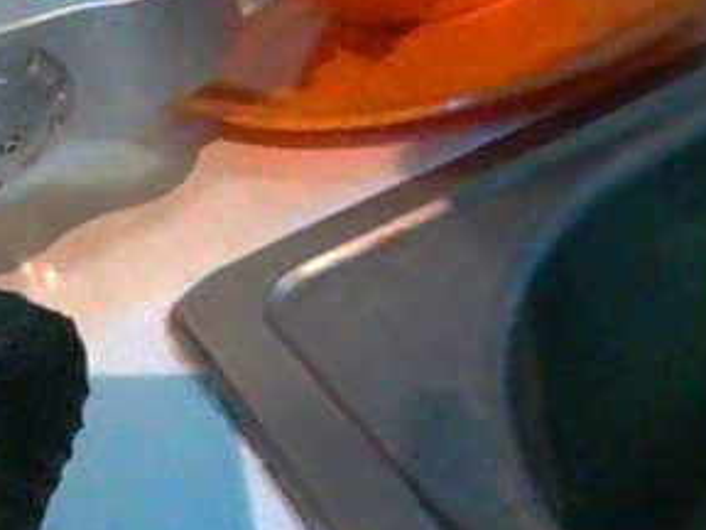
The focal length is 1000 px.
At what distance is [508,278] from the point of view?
0.25 metres

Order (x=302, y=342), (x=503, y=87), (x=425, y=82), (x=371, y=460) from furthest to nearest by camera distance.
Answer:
(x=425, y=82)
(x=503, y=87)
(x=302, y=342)
(x=371, y=460)

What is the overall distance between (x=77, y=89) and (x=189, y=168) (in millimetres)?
123

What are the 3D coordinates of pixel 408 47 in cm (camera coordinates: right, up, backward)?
(2.0, 7.9, -35.9)

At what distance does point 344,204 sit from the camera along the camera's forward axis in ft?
0.96

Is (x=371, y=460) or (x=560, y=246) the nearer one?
(x=371, y=460)

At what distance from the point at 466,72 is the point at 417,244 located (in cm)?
9.4

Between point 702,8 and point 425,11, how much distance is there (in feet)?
0.32

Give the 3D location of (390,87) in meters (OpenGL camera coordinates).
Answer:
(0.013, 0.061, -0.336)

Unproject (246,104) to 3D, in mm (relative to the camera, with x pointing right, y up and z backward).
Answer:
(-37, 55, -338)

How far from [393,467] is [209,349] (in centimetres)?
6.5

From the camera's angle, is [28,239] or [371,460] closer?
[371,460]

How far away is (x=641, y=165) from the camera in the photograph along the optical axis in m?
0.28

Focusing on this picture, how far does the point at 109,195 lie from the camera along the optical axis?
33.4cm

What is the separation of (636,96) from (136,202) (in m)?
0.16

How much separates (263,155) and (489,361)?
13.4 centimetres

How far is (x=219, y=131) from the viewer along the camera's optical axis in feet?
1.15

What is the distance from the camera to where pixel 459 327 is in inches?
9.29

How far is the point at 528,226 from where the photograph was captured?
0.26 metres

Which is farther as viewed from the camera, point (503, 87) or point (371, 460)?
point (503, 87)

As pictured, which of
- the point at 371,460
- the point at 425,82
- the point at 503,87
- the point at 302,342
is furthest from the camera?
the point at 425,82

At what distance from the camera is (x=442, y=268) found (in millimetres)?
255

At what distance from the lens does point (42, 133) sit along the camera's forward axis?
0.22m
